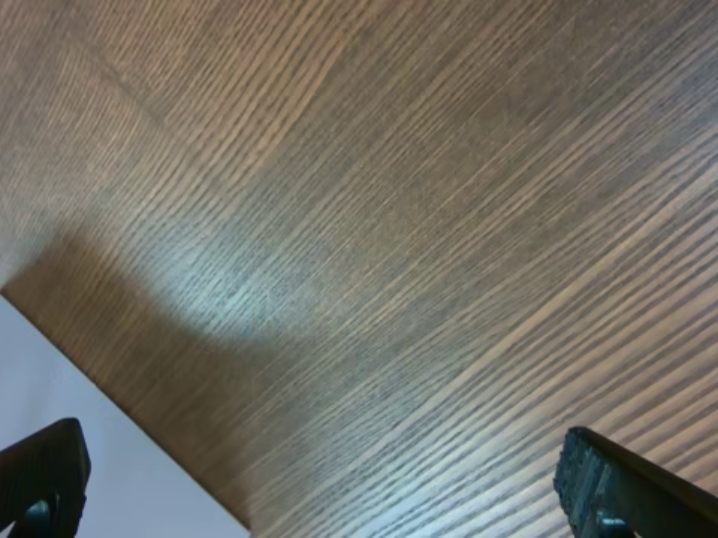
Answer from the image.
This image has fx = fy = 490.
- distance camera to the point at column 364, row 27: 18 cm.
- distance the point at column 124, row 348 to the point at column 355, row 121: 16 cm.
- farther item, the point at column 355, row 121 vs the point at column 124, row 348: The point at column 124, row 348.
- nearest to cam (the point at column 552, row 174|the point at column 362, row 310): The point at column 552, row 174.
